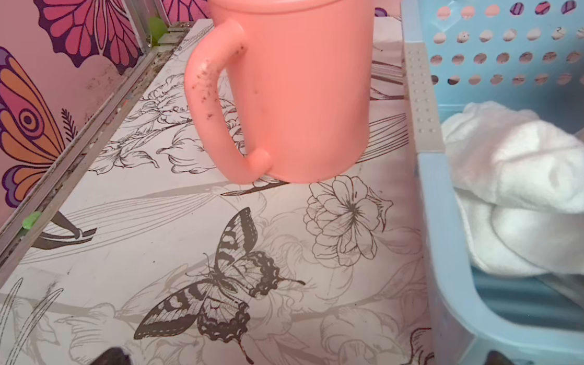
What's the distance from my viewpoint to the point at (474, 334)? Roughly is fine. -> 9 centimeters
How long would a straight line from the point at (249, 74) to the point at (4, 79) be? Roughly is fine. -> 25 centimeters
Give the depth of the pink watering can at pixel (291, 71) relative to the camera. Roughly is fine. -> 18 centimeters
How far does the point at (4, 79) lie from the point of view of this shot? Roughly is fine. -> 30 centimeters
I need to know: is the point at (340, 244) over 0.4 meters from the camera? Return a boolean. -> false
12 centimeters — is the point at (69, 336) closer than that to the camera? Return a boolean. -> false
